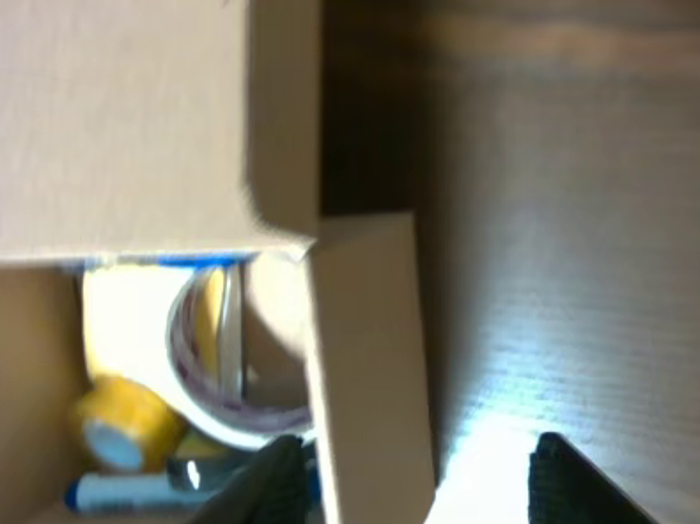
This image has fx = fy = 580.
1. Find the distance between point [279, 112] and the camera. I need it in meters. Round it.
0.14 meters
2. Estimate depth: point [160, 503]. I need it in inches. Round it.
11 inches
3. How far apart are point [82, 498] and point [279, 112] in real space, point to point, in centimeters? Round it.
24 centimeters
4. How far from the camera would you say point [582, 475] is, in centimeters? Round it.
8 centimeters
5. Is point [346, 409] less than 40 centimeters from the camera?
Yes
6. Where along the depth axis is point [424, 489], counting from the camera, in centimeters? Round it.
24 centimeters
